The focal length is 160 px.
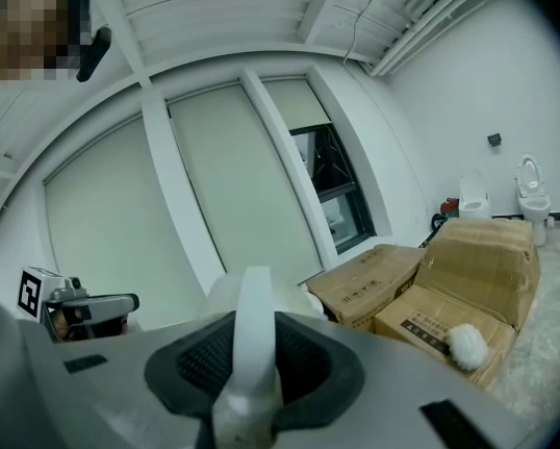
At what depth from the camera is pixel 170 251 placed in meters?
1.027

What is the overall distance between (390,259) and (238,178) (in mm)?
1223

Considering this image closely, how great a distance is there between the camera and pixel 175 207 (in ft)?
3.086

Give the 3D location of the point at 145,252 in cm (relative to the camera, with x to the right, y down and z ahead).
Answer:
(-105.4, 21.8, 96.3)

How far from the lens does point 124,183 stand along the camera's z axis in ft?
3.030

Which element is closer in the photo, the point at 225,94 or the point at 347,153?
the point at 225,94

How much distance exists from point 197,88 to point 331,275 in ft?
6.517

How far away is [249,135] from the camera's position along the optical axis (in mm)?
1243

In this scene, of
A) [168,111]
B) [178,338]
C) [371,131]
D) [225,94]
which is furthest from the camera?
[371,131]

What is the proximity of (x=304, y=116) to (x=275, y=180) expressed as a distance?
0.848 meters

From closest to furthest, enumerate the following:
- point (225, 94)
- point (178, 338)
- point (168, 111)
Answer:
point (178, 338) → point (168, 111) → point (225, 94)

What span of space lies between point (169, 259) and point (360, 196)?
6.466 feet

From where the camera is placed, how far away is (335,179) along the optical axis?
1.794 meters

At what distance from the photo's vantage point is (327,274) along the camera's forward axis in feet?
3.445

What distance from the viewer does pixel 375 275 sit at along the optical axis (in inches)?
32.15

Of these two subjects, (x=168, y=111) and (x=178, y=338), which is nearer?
(x=178, y=338)

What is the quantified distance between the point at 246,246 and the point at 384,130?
6.521 feet

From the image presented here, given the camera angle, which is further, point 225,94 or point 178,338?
point 225,94

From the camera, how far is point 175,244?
1042mm

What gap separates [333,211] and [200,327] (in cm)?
187.7

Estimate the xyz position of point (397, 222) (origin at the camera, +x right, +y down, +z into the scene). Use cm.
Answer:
(124.8, -2.9, 150.1)

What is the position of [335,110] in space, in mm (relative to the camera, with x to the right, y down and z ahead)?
(621, -1211, 1463)

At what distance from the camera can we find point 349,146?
60.94 inches
